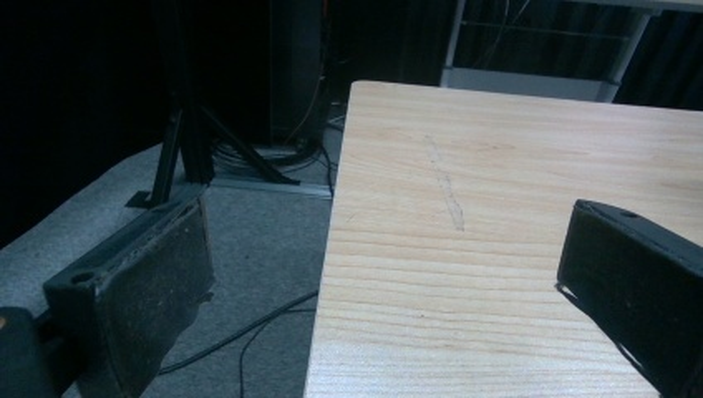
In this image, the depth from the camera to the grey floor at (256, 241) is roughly 118.8 cm.
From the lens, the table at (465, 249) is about 21.3 cm away.
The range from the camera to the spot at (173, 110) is 114.5 cm.
